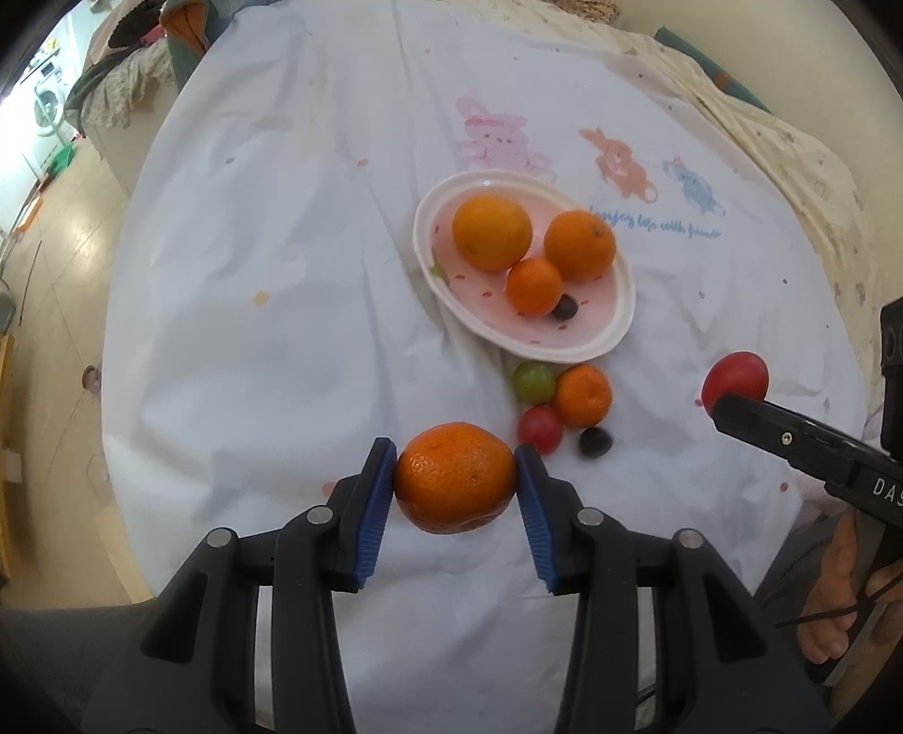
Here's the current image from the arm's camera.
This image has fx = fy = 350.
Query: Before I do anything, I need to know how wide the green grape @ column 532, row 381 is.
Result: 3.0 centimeters
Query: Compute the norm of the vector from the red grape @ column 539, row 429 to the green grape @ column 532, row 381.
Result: 3.2 centimeters
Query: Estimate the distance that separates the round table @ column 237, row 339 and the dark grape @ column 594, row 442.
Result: 24.6 centimeters
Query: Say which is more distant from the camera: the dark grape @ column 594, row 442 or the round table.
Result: the dark grape
